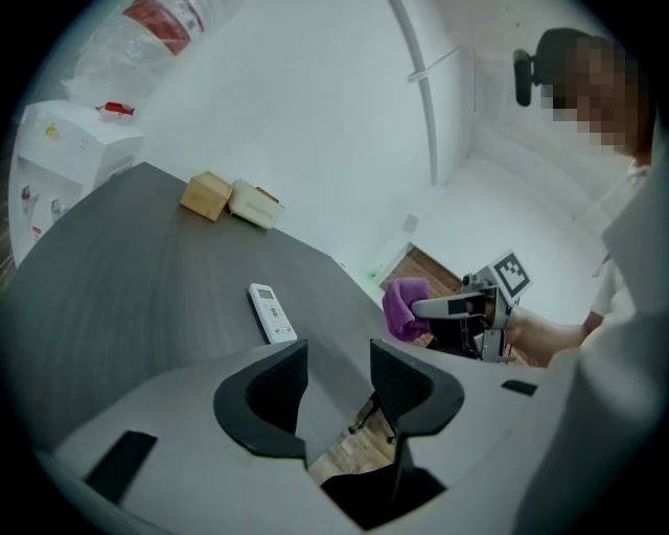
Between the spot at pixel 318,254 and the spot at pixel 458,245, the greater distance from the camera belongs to the spot at pixel 458,245.
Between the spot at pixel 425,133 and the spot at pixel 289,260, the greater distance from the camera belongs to the spot at pixel 425,133.
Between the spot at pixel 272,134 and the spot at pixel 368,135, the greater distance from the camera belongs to the spot at pixel 368,135.
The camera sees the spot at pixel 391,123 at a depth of 76 cm.
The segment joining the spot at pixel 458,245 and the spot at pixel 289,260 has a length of 181 cm.
